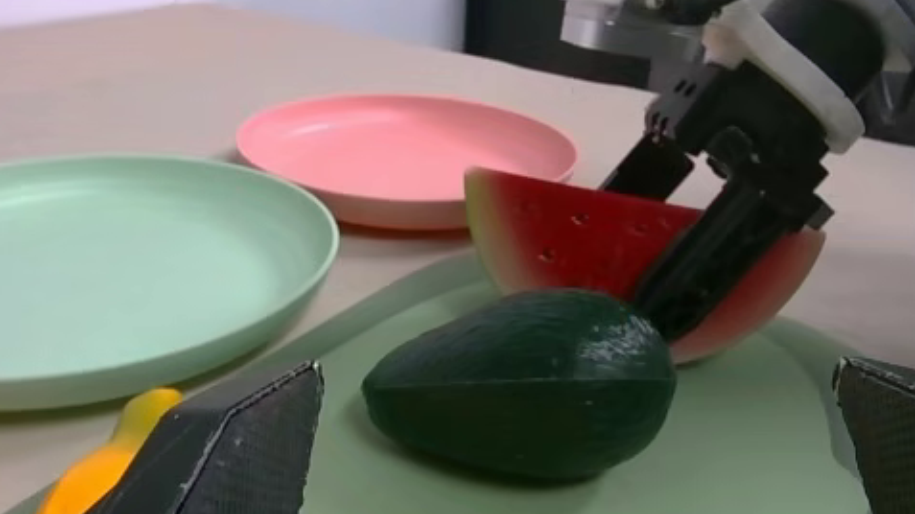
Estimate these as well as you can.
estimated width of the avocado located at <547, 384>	5.4cm
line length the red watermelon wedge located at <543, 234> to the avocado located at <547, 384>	8.2cm
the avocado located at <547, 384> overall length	8.9cm
